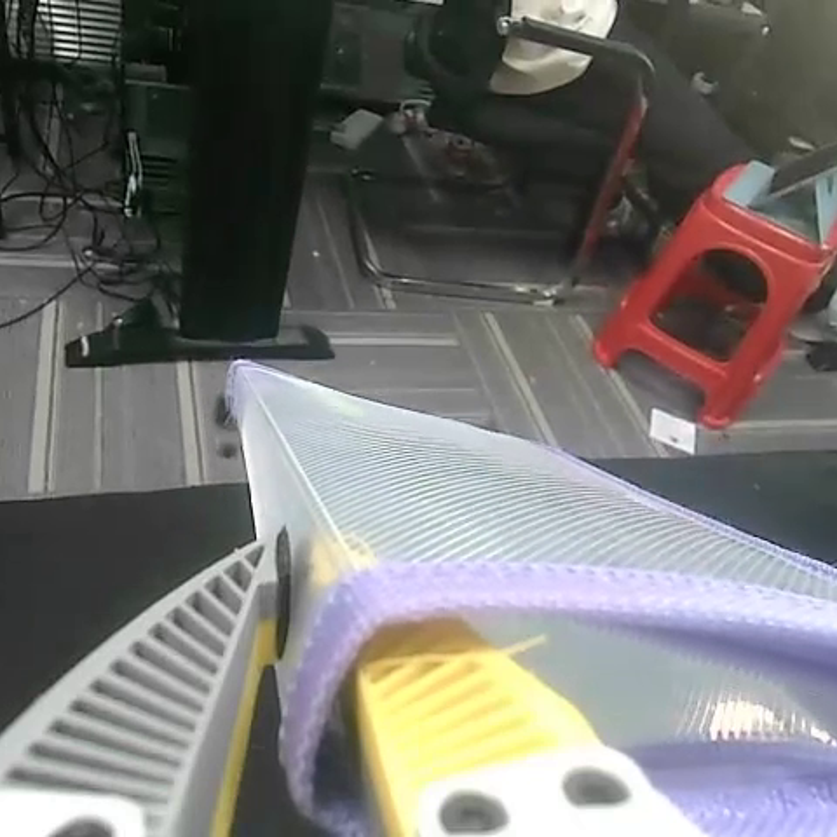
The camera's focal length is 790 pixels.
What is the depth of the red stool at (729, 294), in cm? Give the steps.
Physical span ≈ 26.1 cm
Endpoints: (661, 253), (785, 328)
Span in pixels = √((785 − 661)² + (328 − 253)²) = 145 px
Distance = focal length × physical span ÷ span in pixels = 790 × 26.1 ÷ 145 = 142.2 cm
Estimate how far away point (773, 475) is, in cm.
49.7
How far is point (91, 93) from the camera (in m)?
1.57
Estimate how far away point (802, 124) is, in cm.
183.2
